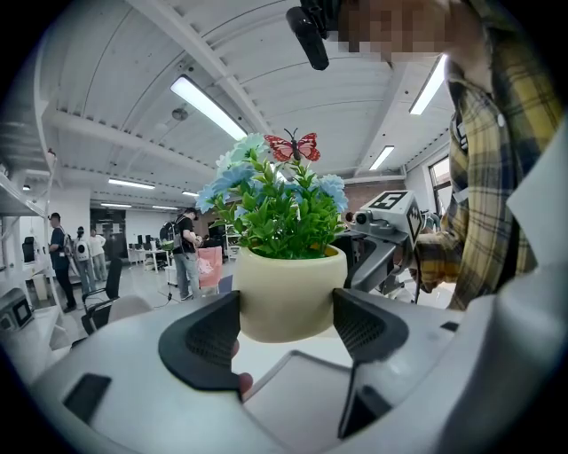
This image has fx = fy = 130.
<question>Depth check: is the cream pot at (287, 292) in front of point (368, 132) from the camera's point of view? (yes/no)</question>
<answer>yes</answer>
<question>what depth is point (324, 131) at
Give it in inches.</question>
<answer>~98.7 inches</answer>
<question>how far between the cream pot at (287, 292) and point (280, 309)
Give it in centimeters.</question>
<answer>~1.3 centimeters</answer>
